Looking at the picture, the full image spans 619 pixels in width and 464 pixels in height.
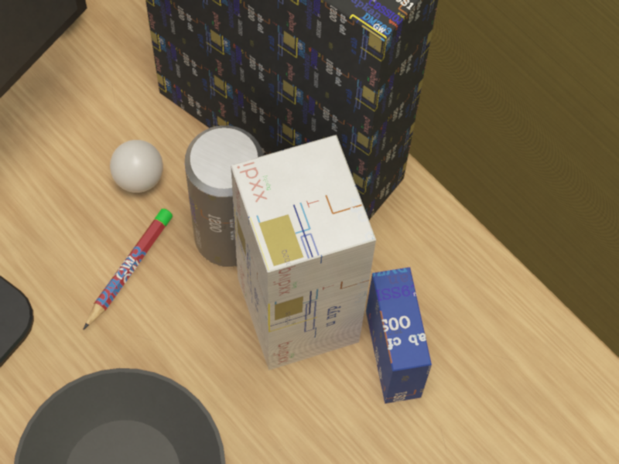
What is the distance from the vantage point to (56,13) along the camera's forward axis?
3.187 feet

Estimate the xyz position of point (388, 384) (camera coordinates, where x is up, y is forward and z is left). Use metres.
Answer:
(-0.106, 0.997, -0.055)

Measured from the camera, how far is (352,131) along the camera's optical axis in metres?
0.952

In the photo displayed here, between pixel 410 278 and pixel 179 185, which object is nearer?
pixel 410 278

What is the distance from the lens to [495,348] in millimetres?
1056

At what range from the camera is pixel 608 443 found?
1.030 meters

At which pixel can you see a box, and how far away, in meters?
(302, 250), 0.874 meters

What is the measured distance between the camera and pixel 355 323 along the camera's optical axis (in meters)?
1.012

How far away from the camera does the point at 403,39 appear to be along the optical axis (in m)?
0.863

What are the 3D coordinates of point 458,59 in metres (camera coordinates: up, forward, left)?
(0.202, 1.690, -0.174)

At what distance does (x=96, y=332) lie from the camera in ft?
3.458

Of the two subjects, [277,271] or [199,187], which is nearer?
[277,271]

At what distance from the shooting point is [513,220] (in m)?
1.862

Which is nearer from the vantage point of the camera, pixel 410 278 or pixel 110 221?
pixel 410 278

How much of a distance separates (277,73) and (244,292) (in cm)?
17.7

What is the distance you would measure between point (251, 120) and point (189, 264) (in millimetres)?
118

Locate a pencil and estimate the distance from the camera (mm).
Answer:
[129,264], 1065 mm

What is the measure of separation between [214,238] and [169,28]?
0.152 metres

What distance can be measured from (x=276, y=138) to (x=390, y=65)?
192mm
